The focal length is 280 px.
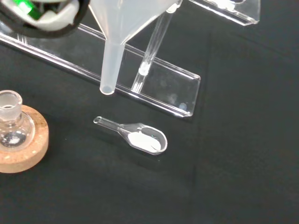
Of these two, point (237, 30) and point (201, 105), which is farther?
point (237, 30)

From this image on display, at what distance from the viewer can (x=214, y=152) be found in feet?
1.449

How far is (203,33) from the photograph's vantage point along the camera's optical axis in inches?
23.64

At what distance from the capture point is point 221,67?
0.560 meters

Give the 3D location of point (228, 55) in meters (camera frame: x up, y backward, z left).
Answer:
(0.116, -0.586, -0.158)

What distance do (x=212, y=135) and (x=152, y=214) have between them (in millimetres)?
167

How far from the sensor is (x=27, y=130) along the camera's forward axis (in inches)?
12.92

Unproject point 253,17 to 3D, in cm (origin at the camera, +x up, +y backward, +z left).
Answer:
(10.7, -32.2, -11.4)

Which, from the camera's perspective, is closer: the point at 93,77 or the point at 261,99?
the point at 93,77

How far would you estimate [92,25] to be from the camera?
51.2 centimetres

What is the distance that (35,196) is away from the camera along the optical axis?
0.331 m

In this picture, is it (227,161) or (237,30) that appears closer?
(227,161)

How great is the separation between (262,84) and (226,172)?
22.7 cm

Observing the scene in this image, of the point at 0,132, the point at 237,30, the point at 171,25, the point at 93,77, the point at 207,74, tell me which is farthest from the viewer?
the point at 237,30

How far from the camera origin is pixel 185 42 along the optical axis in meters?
0.567

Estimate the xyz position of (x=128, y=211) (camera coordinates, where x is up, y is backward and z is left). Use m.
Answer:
(-0.122, -0.353, 0.028)

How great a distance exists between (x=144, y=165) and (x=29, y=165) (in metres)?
0.145

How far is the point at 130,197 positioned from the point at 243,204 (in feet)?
0.544

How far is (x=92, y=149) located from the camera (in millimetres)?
383

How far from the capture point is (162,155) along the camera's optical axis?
16.16 inches

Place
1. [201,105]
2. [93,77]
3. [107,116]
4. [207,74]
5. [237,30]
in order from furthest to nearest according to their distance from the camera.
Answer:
[237,30] > [207,74] > [201,105] > [93,77] > [107,116]

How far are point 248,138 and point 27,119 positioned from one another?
1.123 ft

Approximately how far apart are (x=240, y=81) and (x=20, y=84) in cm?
38.8
